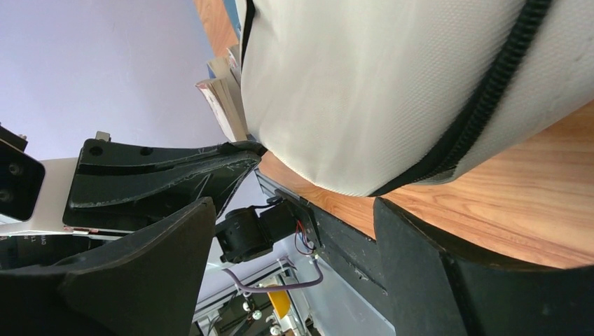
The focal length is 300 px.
[request] Is the tool tip left of the zipper seen at (463, 133)?
[reply] yes
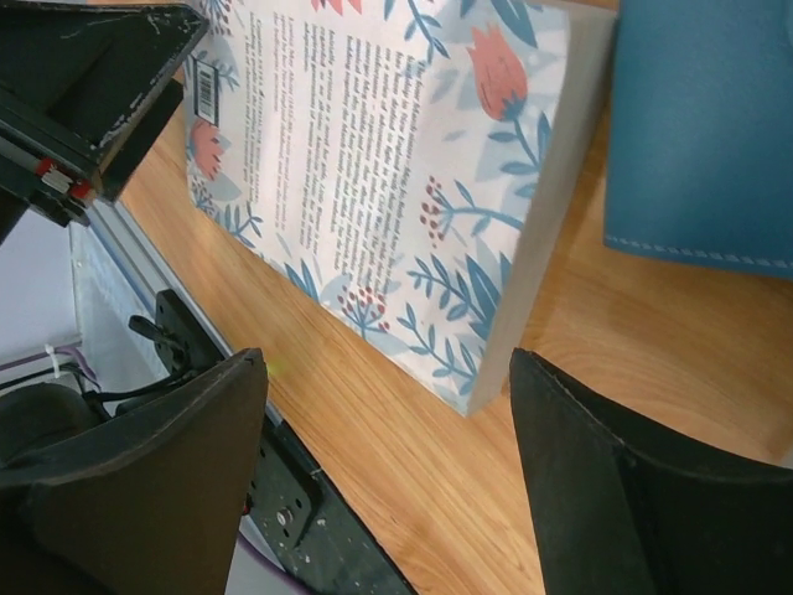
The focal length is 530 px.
[request] Is the tool tip left of the bag seen at (762, 172)?
[reply] yes
